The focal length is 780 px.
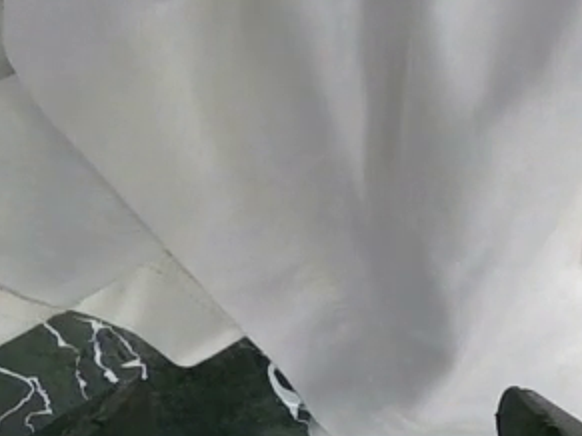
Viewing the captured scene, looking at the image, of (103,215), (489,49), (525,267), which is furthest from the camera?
(103,215)

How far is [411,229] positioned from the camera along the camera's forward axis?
0.539 feet

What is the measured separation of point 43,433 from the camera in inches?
4.40

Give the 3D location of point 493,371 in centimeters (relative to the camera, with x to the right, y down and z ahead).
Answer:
(4.9, 3.7, 18.2)

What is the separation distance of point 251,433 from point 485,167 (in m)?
0.127

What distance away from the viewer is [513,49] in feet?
0.453

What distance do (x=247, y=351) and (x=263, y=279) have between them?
1.70 inches

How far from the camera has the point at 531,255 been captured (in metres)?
0.159

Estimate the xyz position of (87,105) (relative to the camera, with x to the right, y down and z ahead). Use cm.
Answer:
(-4.2, -2.3, 16.8)

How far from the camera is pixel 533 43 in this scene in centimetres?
13.7

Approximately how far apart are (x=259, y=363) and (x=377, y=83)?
100 mm

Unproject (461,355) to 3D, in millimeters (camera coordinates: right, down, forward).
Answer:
(38, 31, 171)

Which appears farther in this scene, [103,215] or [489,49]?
[103,215]

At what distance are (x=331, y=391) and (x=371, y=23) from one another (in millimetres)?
92

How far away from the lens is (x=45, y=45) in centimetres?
16.5

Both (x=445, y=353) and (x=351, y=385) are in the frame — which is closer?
(x=445, y=353)

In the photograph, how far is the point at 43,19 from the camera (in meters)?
0.164

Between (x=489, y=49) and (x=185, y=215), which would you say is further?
(x=185, y=215)

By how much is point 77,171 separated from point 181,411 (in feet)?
0.271

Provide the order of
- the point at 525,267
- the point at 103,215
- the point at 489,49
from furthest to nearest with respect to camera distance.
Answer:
the point at 103,215
the point at 525,267
the point at 489,49

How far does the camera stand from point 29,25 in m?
0.165

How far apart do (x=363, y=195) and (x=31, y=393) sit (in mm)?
115

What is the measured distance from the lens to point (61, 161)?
7.34 inches
